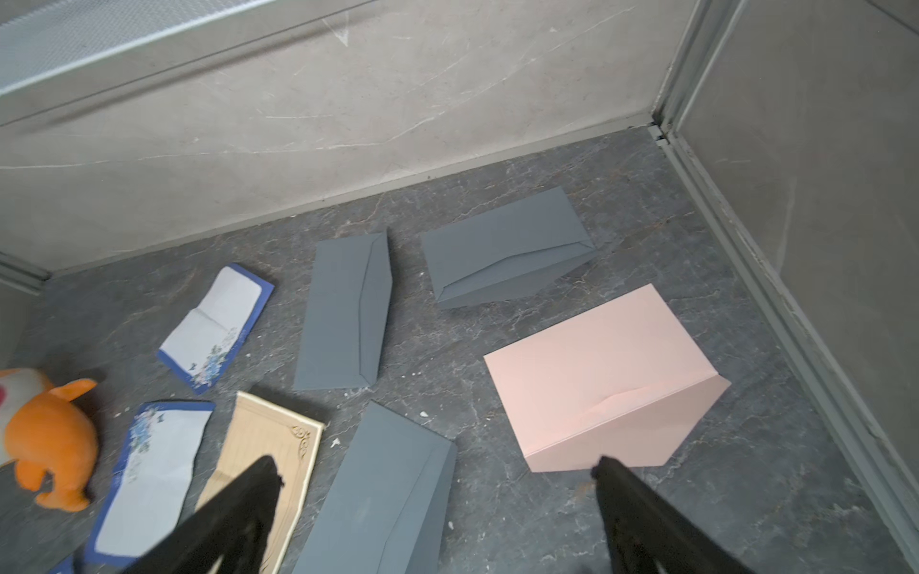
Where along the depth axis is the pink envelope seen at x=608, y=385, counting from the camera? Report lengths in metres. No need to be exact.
About 0.36 metres from the camera.
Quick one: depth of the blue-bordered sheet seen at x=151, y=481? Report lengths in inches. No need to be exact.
That's 16 inches.
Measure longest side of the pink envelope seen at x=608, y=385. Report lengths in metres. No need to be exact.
Around 0.22 metres, longest side.
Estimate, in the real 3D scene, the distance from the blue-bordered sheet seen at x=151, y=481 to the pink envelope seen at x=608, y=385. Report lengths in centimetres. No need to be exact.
About 57 centimetres.
